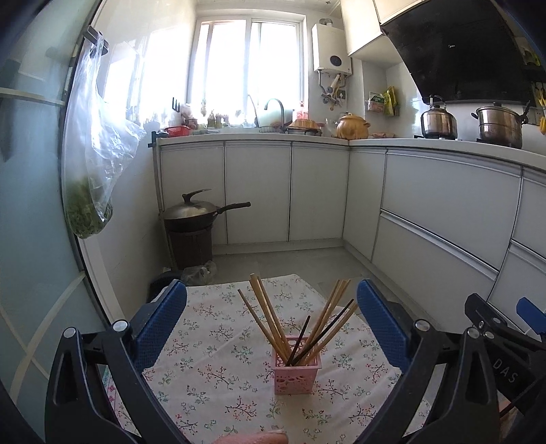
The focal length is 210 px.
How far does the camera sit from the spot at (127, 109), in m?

It's roughly 0.628 metres from the lens.

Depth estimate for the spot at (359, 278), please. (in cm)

Maybe 112.8 centimetres.

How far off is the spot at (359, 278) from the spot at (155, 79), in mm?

1653 millimetres or so.

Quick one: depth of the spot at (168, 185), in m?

Roughly 1.156 metres from the viewpoint.

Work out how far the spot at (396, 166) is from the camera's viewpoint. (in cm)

86.6 centimetres.

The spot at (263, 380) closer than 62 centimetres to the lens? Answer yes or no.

Yes.

